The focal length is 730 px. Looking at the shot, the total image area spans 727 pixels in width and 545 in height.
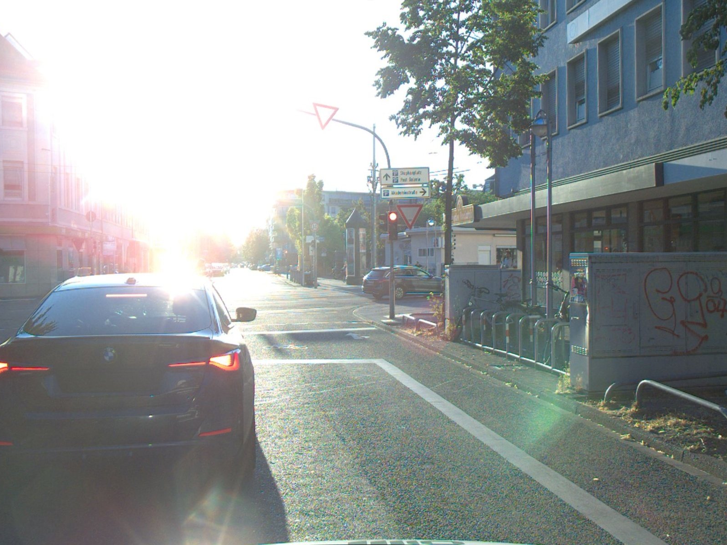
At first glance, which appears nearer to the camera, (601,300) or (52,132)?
(601,300)

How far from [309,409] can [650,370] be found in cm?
420

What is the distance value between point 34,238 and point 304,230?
2088cm

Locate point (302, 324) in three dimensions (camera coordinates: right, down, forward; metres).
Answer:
(-1.64, 1.35, 19.92)

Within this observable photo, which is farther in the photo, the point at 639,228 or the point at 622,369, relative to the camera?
the point at 639,228

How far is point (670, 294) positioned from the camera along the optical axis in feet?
29.5

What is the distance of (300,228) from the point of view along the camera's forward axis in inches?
2315

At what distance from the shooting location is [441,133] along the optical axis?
16022 mm

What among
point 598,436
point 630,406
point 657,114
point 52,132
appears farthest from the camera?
point 52,132

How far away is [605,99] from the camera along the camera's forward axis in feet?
60.8

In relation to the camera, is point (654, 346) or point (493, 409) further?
point (654, 346)

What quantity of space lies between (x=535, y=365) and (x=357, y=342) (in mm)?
5234

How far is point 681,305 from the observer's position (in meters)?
9.02

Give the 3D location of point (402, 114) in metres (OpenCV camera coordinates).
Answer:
(0.90, -3.46, 16.85)

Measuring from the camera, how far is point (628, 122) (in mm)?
17182

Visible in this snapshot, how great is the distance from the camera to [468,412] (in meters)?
8.02

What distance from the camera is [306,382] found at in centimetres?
994

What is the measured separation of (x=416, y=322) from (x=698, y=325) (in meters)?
11.5

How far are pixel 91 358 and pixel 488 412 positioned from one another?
4762 mm

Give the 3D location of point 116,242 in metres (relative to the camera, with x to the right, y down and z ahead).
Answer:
(-18.83, -2.15, 56.03)

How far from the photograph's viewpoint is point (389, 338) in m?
16.3

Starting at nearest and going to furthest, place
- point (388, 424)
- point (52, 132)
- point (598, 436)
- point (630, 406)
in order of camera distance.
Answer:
point (598, 436), point (388, 424), point (630, 406), point (52, 132)

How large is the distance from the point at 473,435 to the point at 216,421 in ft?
10.3
